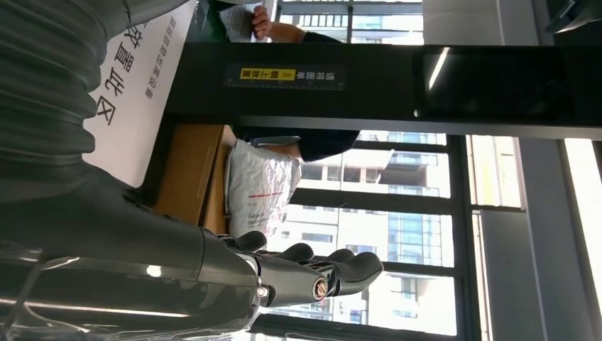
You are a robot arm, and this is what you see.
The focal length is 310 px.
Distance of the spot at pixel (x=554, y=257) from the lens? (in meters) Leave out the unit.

2.434

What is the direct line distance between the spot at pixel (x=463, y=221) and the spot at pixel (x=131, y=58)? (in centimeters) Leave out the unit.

318.7

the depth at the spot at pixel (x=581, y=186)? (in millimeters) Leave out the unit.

1918

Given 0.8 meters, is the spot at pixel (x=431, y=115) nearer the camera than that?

Yes

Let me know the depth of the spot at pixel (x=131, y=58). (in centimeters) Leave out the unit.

43.5

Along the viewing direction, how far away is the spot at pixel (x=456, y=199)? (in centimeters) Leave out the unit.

305.4

